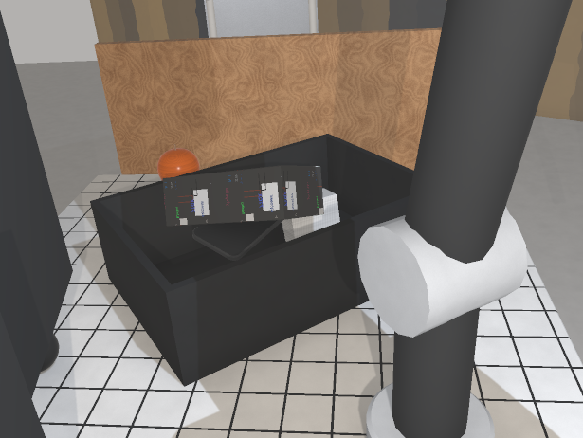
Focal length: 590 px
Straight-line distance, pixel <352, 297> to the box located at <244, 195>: 18.1 centimetres.
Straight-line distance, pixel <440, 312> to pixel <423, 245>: 4.8 centimetres.
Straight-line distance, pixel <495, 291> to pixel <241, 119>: 86.6 centimetres.
